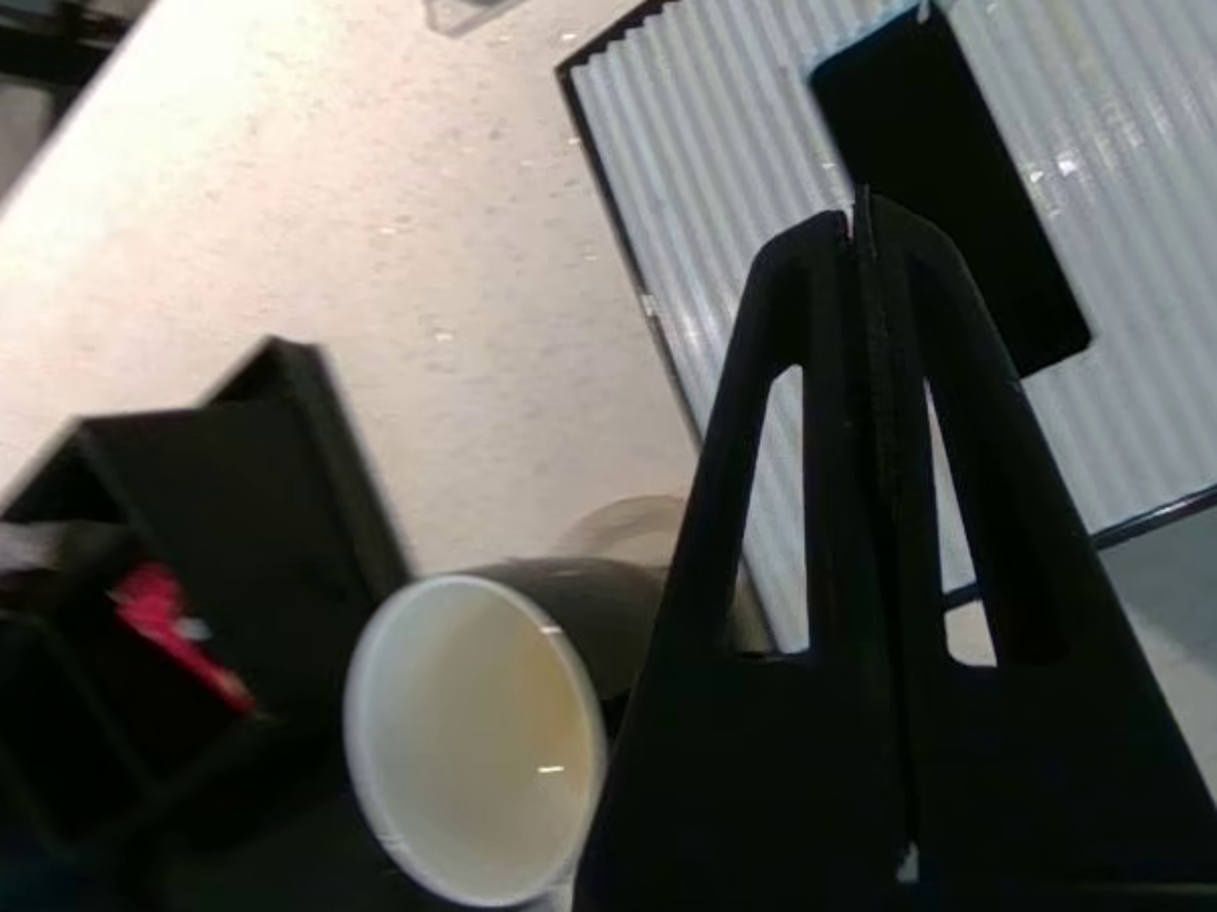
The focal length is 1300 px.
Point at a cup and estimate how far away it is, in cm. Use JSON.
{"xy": [494, 662], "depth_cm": 39.2}
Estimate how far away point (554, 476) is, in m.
0.467
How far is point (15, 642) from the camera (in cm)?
52.9
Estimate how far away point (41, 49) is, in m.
1.576
